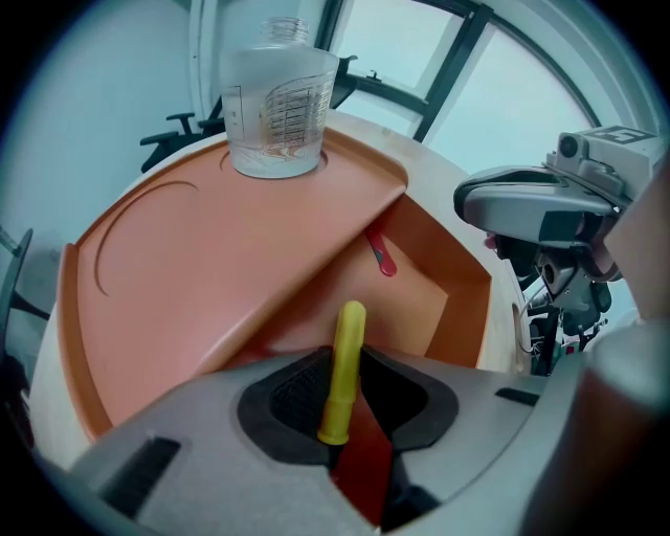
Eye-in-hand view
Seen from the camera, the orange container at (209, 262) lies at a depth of 57 mm.
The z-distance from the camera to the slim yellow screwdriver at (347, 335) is 102 mm.
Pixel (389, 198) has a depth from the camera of 107 mm.
